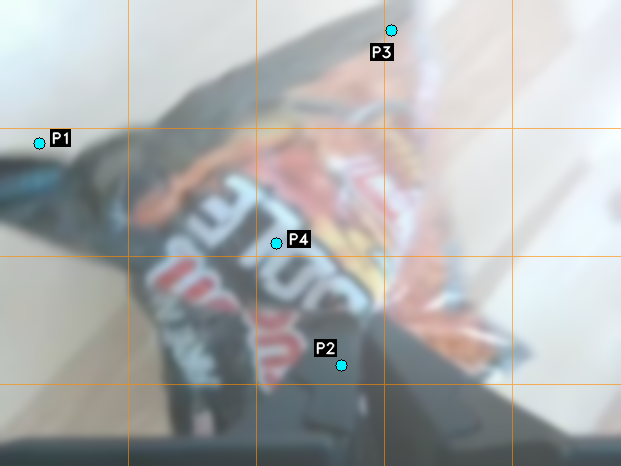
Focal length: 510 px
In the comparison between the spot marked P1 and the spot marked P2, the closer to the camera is the spot marked P2.
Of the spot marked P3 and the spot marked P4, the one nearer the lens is the spot marked P4.
